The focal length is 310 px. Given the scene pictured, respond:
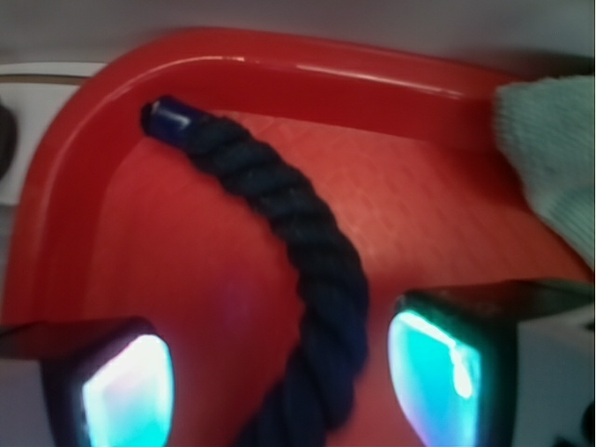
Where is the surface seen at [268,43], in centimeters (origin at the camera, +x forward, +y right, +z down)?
(8.8, -0.4, -5.4)

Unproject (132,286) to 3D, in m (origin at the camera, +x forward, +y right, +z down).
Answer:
(0.092, -0.046, 0.018)

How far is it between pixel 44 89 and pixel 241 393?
0.414ft

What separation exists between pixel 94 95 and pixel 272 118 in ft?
0.175

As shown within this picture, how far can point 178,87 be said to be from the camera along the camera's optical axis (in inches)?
3.62

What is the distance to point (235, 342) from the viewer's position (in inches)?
3.53

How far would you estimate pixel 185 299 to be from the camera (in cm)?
9.1

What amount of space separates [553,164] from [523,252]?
1.29 inches

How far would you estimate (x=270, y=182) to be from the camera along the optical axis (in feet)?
0.284

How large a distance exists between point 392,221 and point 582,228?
60 mm

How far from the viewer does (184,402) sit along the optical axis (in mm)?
88

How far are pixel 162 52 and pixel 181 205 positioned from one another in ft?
0.149

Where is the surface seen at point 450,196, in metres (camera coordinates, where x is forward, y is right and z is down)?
(0.098, 0.054, -0.010)

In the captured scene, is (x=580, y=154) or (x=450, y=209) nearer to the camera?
(x=580, y=154)

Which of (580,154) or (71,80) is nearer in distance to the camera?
(580,154)

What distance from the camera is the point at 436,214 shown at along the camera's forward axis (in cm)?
9.7

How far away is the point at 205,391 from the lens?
0.289ft

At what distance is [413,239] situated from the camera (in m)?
0.096

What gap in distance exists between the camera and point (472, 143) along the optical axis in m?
0.097

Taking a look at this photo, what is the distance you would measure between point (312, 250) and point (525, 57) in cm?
8.6
